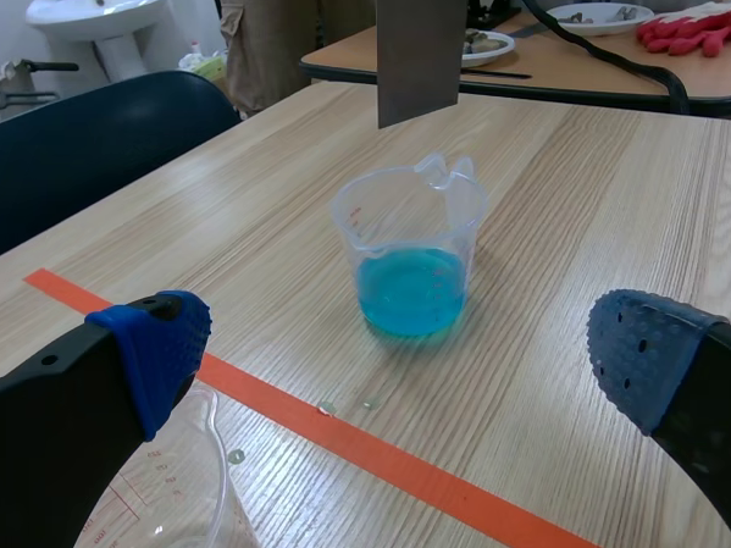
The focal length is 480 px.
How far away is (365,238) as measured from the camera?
1.135 feet

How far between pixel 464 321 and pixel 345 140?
33.7 centimetres

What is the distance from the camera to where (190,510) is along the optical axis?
0.798ft

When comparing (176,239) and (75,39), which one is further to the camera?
(75,39)

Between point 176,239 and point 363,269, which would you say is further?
point 176,239

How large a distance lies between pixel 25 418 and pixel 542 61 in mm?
816

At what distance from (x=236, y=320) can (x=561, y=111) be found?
1.546ft

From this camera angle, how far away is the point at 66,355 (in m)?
0.073

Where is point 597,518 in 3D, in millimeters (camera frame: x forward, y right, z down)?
(220, 109, 115)

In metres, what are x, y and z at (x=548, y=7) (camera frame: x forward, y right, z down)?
(0.994, 0.374, -0.544)

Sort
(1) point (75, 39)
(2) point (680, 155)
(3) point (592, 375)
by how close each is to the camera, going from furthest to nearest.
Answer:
(1) point (75, 39) > (2) point (680, 155) > (3) point (592, 375)

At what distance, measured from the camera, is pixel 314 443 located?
267mm

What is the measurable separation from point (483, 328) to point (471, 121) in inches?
14.10

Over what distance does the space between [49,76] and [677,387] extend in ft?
8.678

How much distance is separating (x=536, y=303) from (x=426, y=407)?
0.117 meters

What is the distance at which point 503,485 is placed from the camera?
23.7 centimetres

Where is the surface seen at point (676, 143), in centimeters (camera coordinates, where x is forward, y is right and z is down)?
(50.0, 32.3, -13.5)

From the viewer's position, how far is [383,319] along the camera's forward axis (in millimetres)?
317

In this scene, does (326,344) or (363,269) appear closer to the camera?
(363,269)

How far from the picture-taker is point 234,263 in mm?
413

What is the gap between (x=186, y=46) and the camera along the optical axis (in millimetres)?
2197

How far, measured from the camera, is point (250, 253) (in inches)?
16.57

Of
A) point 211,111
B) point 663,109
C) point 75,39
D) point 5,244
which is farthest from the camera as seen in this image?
point 75,39
